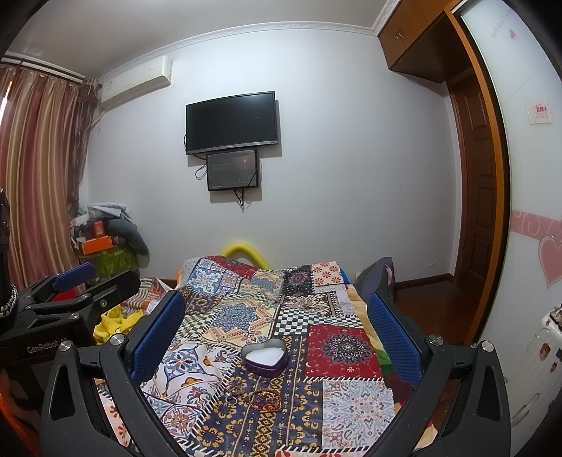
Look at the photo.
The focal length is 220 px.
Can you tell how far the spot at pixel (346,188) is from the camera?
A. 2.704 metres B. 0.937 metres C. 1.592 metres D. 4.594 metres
C
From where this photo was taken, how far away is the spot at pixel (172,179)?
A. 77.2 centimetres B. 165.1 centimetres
B
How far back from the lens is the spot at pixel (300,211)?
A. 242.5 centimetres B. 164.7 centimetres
B
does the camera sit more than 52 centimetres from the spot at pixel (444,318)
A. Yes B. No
A
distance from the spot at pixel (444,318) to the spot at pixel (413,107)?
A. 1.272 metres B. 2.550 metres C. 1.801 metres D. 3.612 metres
C
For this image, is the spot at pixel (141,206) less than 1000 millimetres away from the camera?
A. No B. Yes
A
